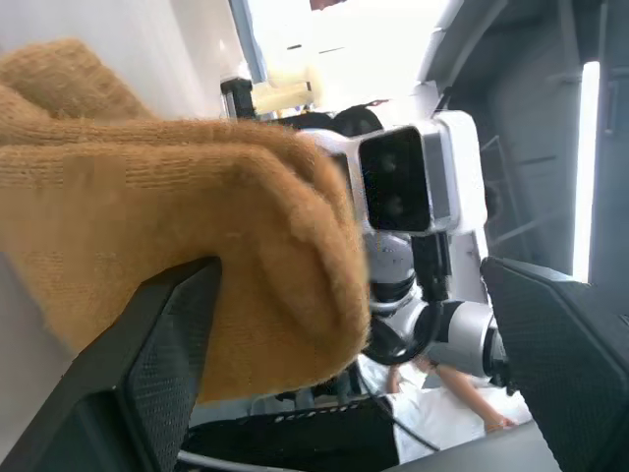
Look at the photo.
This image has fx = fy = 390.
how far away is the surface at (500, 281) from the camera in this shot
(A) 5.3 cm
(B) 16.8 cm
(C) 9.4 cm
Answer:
(C) 9.4 cm
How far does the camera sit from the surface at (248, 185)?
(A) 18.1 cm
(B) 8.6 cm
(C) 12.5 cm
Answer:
(B) 8.6 cm
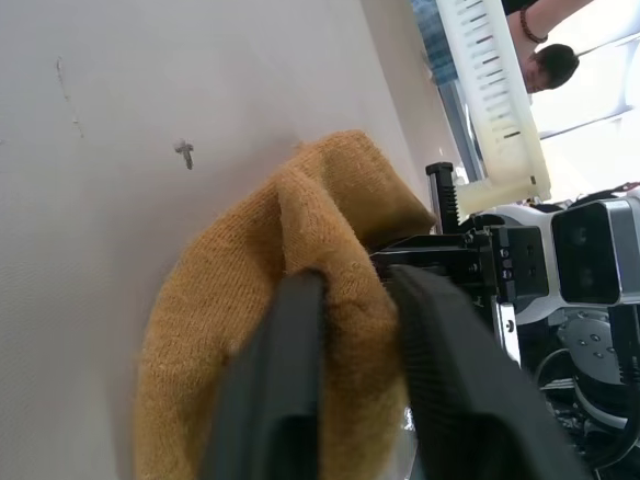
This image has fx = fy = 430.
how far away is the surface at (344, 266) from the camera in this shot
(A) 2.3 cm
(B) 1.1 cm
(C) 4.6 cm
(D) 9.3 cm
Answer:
(D) 9.3 cm
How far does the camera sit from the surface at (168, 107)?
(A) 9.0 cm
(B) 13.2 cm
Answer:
(B) 13.2 cm
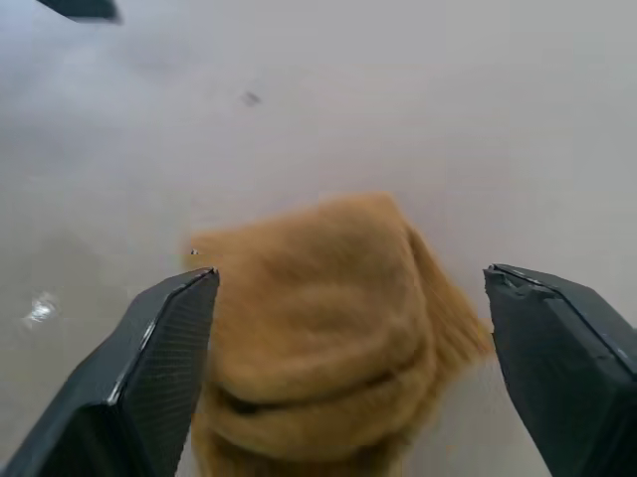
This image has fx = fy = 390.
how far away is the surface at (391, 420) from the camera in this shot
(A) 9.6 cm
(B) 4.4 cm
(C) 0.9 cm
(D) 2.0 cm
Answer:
(A) 9.6 cm
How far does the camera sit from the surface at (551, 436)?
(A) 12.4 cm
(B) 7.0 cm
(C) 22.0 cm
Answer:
(B) 7.0 cm
